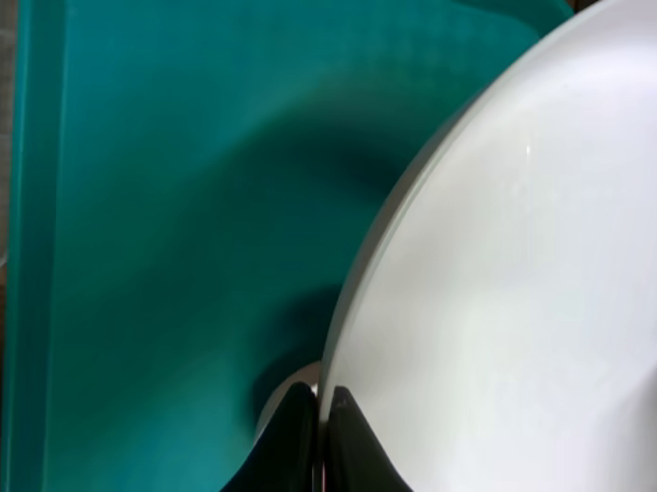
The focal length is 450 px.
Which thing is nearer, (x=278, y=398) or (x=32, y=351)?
(x=32, y=351)

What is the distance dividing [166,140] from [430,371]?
183mm

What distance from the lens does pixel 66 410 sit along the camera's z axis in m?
0.239

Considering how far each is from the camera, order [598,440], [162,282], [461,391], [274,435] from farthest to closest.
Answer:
[162,282], [598,440], [461,391], [274,435]

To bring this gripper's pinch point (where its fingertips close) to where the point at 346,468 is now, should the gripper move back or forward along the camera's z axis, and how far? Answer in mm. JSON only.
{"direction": "back", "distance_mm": 35}

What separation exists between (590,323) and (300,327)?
17.3 cm

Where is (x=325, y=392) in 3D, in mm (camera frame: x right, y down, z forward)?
(-1, 28, 85)

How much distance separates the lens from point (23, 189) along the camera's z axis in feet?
0.671

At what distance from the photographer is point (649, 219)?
0.371ft

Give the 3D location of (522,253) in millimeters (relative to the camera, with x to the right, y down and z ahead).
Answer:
(46, 2, 106)

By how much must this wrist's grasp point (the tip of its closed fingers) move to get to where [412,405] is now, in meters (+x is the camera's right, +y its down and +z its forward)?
(0.023, 0.005, 0.013)

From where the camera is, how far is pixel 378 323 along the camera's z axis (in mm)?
100

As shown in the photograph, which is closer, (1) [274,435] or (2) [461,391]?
(1) [274,435]

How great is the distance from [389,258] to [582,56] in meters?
0.060

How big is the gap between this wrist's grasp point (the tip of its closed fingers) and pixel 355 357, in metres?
0.014

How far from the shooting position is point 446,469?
11.4 centimetres

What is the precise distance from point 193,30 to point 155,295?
0.140 meters

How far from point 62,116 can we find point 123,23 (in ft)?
0.179

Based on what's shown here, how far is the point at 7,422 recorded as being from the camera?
0.718 ft

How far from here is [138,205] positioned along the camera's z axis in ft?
0.755

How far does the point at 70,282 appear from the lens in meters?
0.228

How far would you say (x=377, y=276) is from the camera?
0.098 m

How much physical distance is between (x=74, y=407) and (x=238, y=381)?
9.0 centimetres

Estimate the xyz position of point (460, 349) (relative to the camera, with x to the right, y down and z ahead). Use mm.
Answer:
(32, 25, 108)

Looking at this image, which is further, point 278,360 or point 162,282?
point 278,360

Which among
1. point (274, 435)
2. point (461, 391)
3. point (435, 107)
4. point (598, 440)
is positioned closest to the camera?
point (274, 435)

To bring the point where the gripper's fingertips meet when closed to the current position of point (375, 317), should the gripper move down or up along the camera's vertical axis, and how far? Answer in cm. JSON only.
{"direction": "up", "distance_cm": 1.8}
